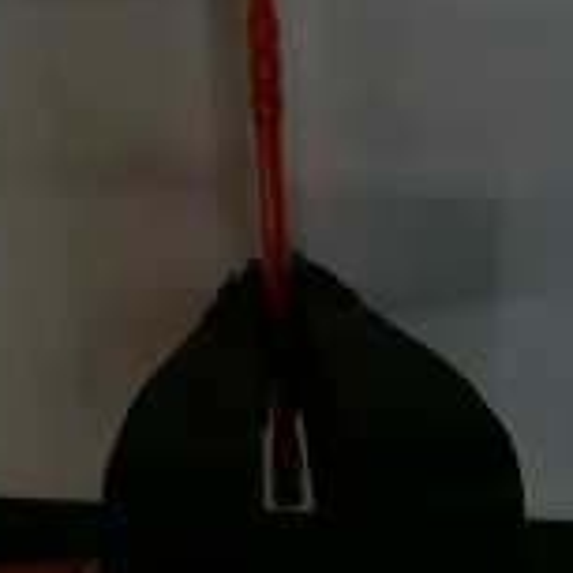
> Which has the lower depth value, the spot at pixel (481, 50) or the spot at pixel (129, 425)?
the spot at pixel (129, 425)
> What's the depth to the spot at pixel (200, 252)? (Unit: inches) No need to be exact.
about 6 inches
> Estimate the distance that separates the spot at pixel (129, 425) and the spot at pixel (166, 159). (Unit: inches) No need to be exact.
about 3 inches
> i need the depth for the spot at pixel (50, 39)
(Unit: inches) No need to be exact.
about 6 inches
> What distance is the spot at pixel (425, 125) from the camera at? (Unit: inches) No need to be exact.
about 6 inches
